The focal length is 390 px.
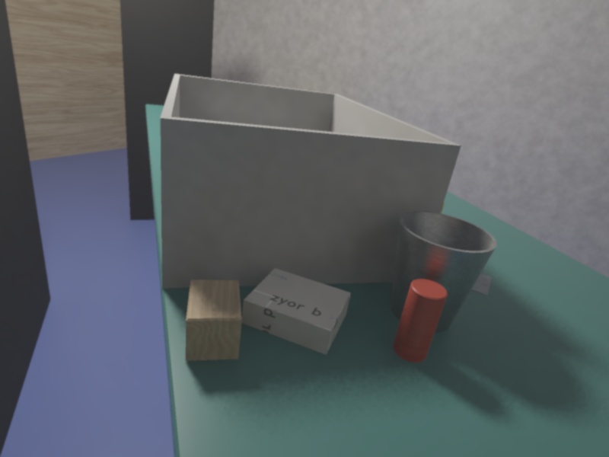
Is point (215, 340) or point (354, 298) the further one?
point (354, 298)

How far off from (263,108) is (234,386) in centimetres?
55.1

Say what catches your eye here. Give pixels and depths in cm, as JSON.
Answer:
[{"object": "box", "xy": [296, 309], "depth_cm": 35.1}, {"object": "cylinder", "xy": [419, 320], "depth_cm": 33.1}, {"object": "block", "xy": [213, 321], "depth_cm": 30.1}, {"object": "cup", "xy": [439, 259], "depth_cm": 34.8}]

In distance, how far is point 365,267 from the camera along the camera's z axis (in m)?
0.454

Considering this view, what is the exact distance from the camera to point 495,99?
2.349 m

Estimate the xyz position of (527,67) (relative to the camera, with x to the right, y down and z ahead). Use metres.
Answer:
(1.269, -0.914, 2.223)

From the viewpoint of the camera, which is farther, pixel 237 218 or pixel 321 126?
pixel 321 126

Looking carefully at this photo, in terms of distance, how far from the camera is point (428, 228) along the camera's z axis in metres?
0.425

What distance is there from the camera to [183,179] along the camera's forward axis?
1.166ft

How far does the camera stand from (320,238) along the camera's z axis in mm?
420

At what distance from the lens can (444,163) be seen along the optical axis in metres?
0.420

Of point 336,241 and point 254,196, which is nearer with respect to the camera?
point 254,196

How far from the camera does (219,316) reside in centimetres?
30.4

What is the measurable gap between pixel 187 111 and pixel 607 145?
2371 mm

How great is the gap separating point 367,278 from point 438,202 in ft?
0.387

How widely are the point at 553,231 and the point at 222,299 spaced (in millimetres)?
2611

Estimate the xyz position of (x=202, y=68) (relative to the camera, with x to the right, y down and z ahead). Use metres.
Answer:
(-0.517, -0.815, 1.992)

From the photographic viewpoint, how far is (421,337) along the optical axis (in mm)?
337
